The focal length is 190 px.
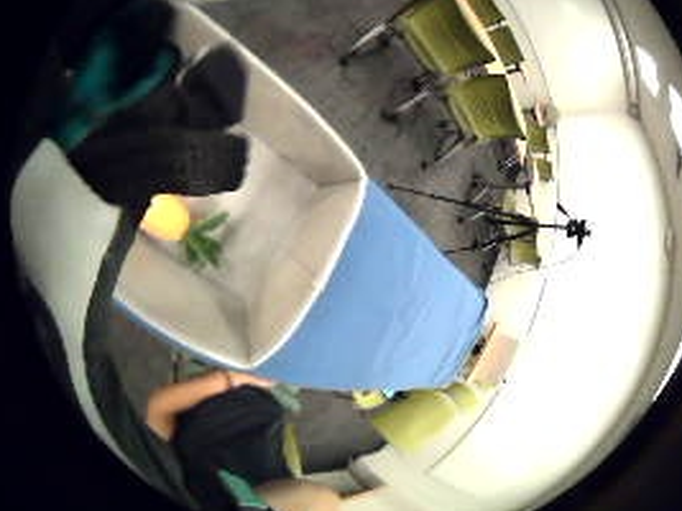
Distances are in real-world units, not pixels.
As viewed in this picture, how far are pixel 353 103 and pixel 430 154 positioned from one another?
0.690 m

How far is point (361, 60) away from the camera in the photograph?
874 millimetres

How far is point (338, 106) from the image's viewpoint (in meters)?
0.894

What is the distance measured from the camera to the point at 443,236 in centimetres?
140.1

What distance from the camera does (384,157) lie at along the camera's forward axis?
1068mm

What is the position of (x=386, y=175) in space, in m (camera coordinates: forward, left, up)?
(1.096, -0.280, 0.493)

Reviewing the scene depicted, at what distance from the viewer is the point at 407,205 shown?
1.202 metres

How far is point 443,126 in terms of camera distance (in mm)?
1226

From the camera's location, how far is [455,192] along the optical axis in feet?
4.567

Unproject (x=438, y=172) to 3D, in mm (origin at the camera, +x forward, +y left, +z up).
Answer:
(1279, -745, 629)

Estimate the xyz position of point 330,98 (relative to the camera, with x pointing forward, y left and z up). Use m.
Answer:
(0.866, 0.077, 0.876)

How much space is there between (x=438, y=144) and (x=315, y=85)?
102.2cm

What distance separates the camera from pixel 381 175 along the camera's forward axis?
1.081m

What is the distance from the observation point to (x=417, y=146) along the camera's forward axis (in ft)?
3.803
